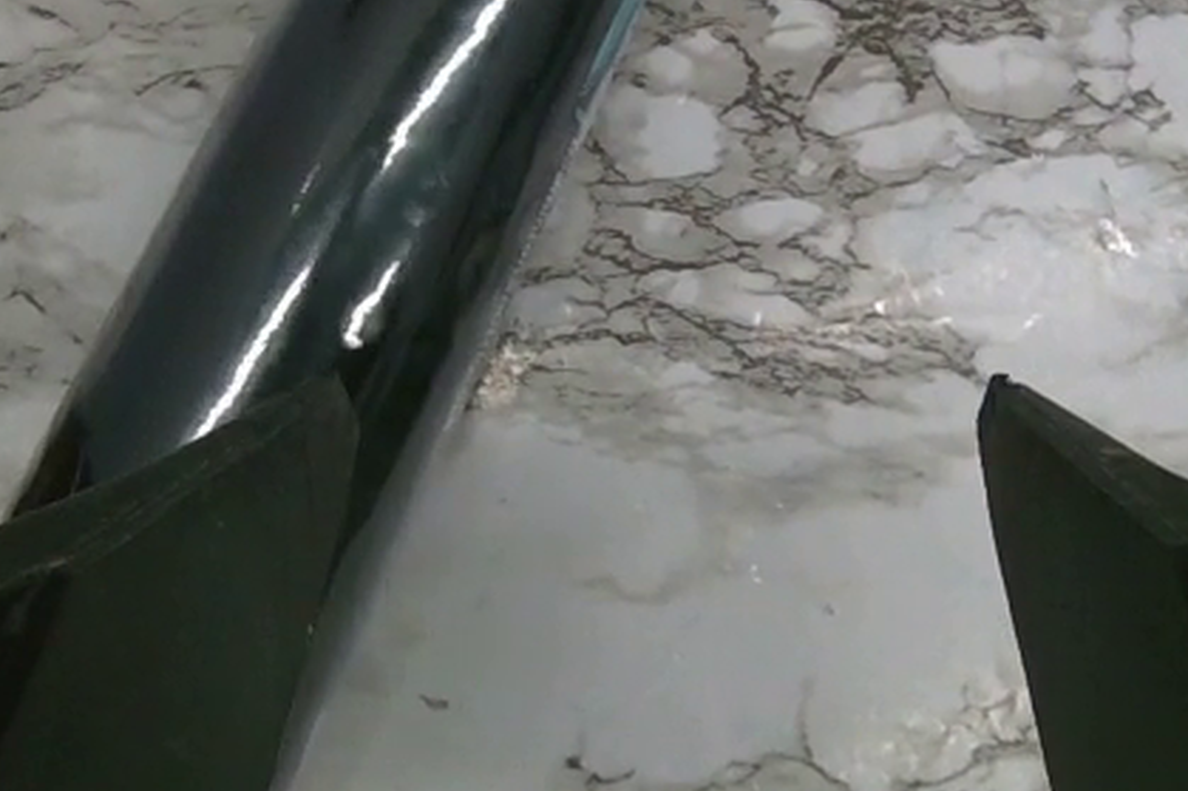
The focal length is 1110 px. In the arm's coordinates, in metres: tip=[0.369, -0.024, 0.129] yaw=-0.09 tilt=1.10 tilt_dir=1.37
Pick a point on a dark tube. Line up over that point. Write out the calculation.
Dark tube: pixel (367, 191)
Spot straight below the gripper: (582, 458)
Error right in the picture: about -0.045 m
Error up in the picture: about 0.042 m
Picture right, in the arm's axes = (cos(yaw), sin(yaw)) = (cos(-0.09), sin(-0.09)) = (0.996, -0.090)
Picture up, in the arm's axes = (-sin(yaw), cos(yaw)) = (0.090, 0.996)
Move = error right * picture right + error up * picture up = -0.045 * (0.996, -0.090) + 0.042 * (0.090, 0.996) = (-0.041, 0.046) m
Goal = tip + move = (0.369, -0.024) + (-0.041, 0.046) = (0.328, 0.022) m
Length of the move = sqrt((-0.041)^2 + 0.046^2) = 0.062 m
Lined up to begin with (within 0.02 m)? 0.062 >= 0.02, so no
